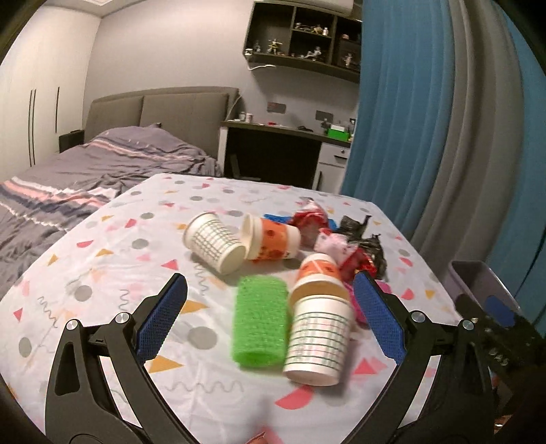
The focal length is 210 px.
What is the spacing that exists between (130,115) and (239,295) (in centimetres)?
221.0

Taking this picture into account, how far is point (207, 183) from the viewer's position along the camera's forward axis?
0.622 meters

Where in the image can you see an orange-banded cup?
[321, 270]

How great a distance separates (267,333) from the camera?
0.179 metres

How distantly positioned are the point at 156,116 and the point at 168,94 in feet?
0.781

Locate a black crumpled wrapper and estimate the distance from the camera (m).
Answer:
[372, 247], 0.333 m

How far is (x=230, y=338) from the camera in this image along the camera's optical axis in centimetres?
19.9

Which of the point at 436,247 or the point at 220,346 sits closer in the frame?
the point at 220,346

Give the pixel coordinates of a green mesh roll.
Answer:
(261, 323)

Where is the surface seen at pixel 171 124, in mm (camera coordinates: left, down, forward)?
(884, -828, 1574)

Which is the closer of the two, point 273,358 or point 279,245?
point 273,358

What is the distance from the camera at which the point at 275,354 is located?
0.520 ft

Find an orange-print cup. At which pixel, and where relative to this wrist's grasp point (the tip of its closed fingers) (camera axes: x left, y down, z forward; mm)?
[271,241], offset (-2, 0, 174)

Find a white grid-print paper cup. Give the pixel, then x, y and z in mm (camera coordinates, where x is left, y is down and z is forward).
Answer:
(319, 333), at (-43, 103, 162)

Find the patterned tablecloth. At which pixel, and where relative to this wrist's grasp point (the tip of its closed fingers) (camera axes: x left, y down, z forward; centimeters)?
(113,260), offset (25.4, 3.4, 13.0)

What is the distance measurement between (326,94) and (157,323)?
2.127m

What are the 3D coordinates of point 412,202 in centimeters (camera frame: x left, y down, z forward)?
(-51.9, -5.7, 63.8)

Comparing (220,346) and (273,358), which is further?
(220,346)

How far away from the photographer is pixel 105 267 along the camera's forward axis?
0.795 ft

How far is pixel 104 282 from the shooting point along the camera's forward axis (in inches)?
8.53

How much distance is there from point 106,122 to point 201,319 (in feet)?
7.974

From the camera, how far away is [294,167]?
5.479 feet

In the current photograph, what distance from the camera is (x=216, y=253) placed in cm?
26.9
